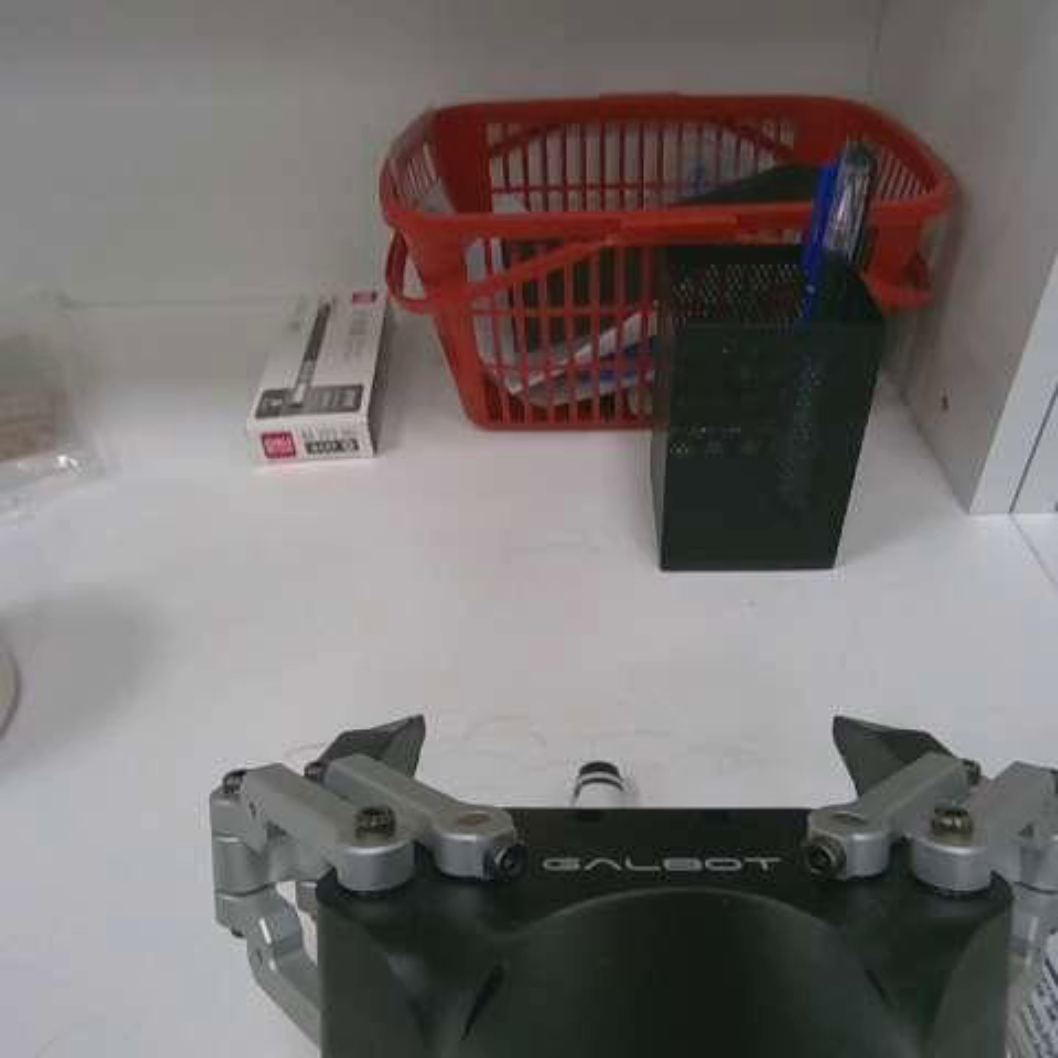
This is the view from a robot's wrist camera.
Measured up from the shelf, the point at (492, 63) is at 13 cm.
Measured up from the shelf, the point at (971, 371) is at 5 cm.
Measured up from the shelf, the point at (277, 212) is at 6 cm.
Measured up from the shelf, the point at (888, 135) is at 11 cm.
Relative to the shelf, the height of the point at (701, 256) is 10 cm.
